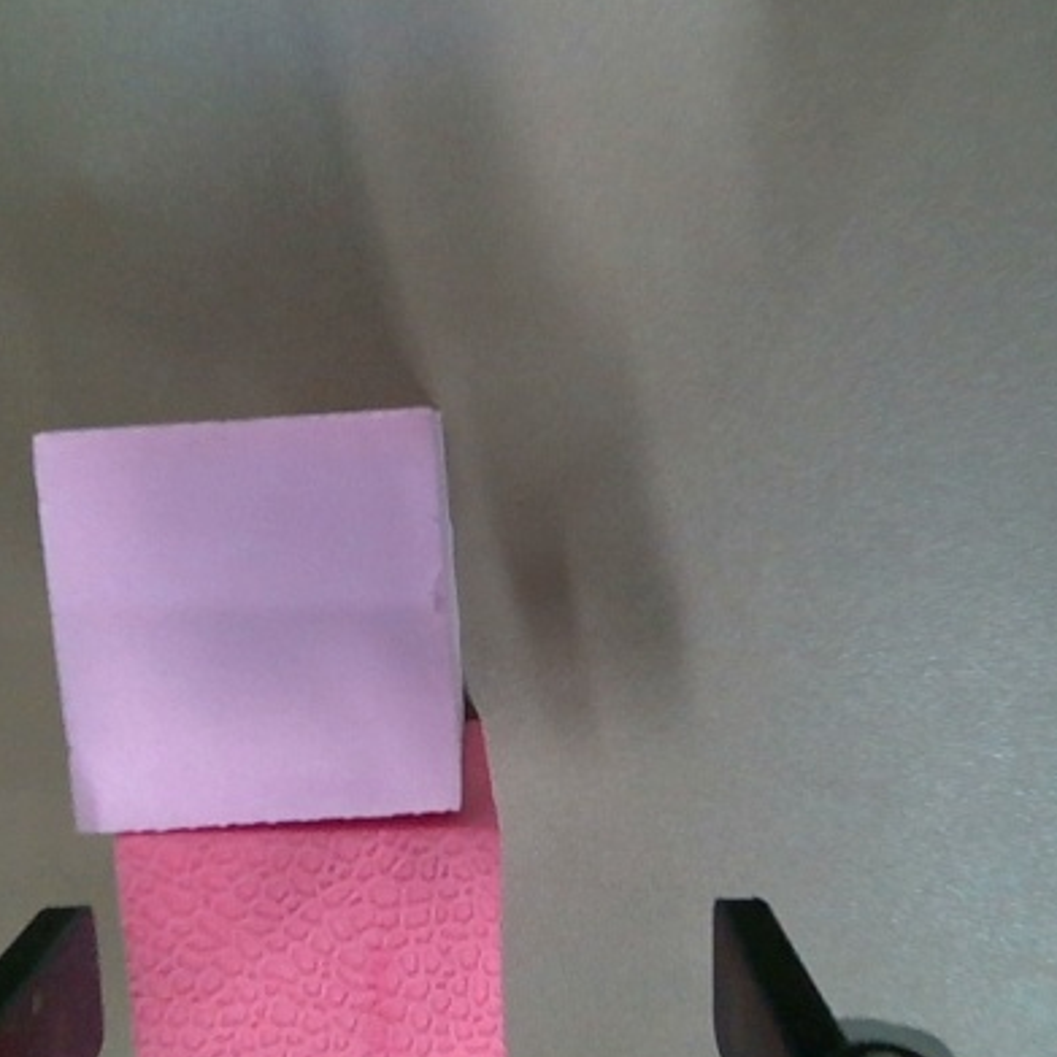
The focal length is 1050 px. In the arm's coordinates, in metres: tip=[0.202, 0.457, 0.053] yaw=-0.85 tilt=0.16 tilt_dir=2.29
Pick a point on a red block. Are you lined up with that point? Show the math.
Red block: at (317, 990)
Going straight down, the gripper lands at: (408, 915)
Gap right in the picture ≈ -0.013 m
Gap up in the picture ≈ -0.011 m
Picture right, in the arm's axes = (cos(yaw), sin(yaw)) = (cos(-0.85), sin(-0.85)) = (0.660, -0.751)
Picture up, in the arm's axes = (-sin(yaw), cos(yaw)) = (0.751, 0.660)
Move = gap right · picture right + gap up · picture up = -0.013 · (0.660, -0.751) + (-0.011) · (0.751, 0.660) = (-0.017, 0.003) m
New position = tip + move = (0.202, 0.457) + (-0.017, 0.003) = (0.185, 0.460) m
Distance to move = √((-0.017)² + 0.003²) = 0.017 m
Lined up (within 0.02 m)? 0.017 < 0.02, so yes
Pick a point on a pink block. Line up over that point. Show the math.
Pink block: at (255, 615)
Going straight down, the gripper lands at: (408, 915)
Gap right in the picture ≈ -0.022 m
Gap up in the picture ≈ 0.049 m
Picture right, in the arm's axes = (cos(yaw), sin(yaw)) = (cos(-0.85), sin(-0.85)) = (0.660, -0.751)
Picture up, in the arm's axes = (-sin(yaw), cos(yaw)) = (0.751, 0.660)
Move = gap right · picture right + gap up · picture up = -0.022 · (0.660, -0.751) + 0.049 · (0.751, 0.660) = (0.022, 0.049) m
New position = tip + move = (0.202, 0.457) + (0.022, 0.049) = (0.224, 0.506) m
Distance to move = √(0.022² + 0.049²) = 0.054 m
Already lined up (within 0.02 m)? 0.054 ≥ 0.02, so no
